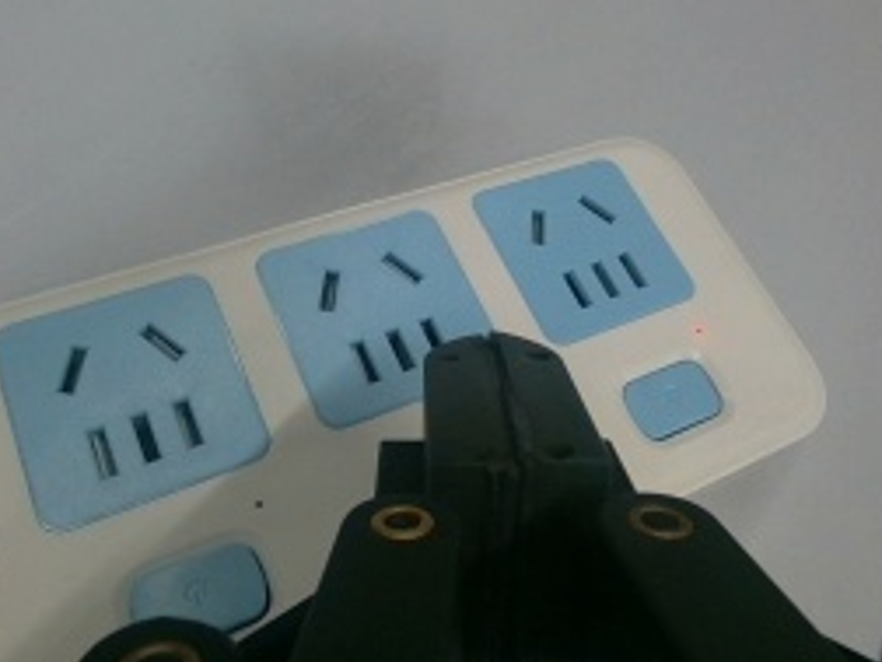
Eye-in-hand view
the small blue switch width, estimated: 1.1 cm
